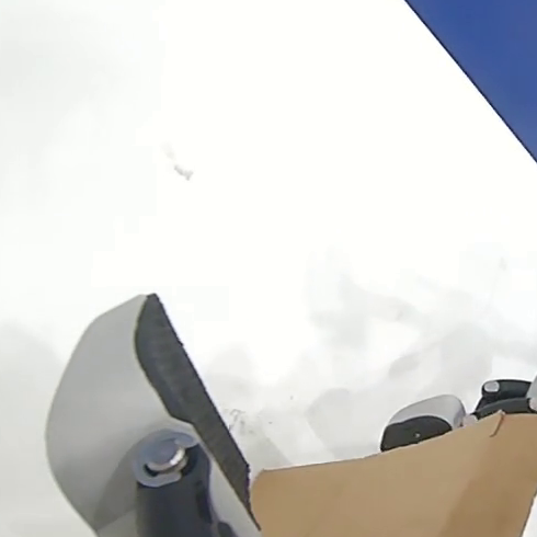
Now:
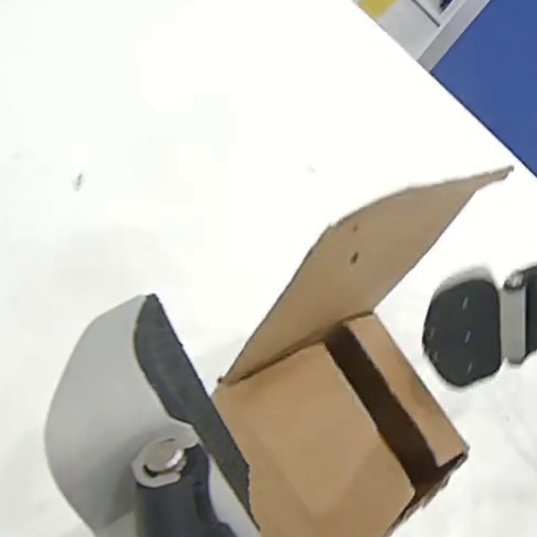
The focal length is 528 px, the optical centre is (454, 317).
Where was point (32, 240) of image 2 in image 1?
out of view
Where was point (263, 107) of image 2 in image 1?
[115, 72]
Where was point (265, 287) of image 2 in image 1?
hidden
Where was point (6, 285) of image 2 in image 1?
out of view
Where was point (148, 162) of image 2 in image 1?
out of view
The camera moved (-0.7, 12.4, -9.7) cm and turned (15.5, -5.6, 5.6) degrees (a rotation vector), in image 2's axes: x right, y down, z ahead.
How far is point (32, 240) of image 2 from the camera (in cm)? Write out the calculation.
In image 1: out of view, so can't triangulate
Depth by eye ~ 22.9 cm
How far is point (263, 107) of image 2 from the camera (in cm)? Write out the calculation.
In image 1: (115, 72)
Lens distortion: too large to triangulate
Depth by eye ~ 38.6 cm
